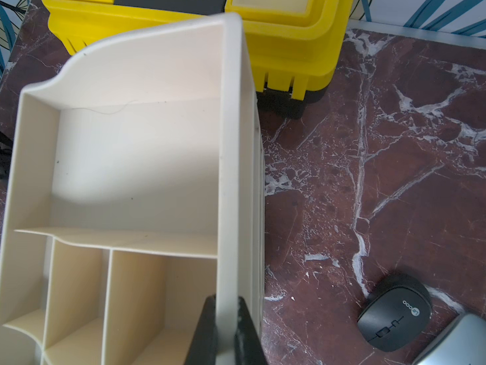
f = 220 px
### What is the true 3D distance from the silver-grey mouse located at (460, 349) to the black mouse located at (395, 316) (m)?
0.078 m

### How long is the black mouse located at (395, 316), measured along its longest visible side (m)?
0.101 m

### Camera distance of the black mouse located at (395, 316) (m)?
0.285 m

